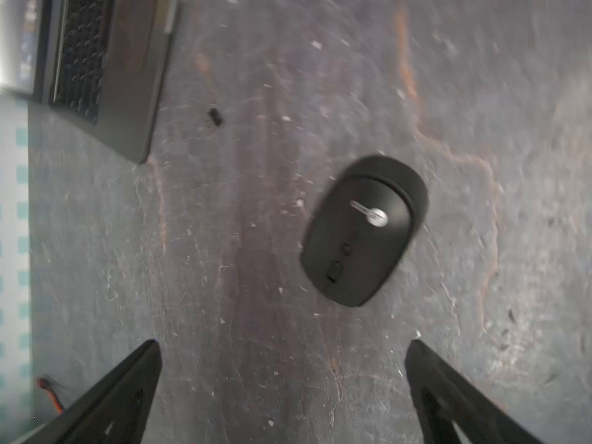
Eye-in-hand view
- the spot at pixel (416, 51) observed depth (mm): 156
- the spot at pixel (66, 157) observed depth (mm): 328
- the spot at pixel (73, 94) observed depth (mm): 295
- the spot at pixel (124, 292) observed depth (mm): 294
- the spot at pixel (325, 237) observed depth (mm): 173
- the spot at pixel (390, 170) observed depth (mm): 161
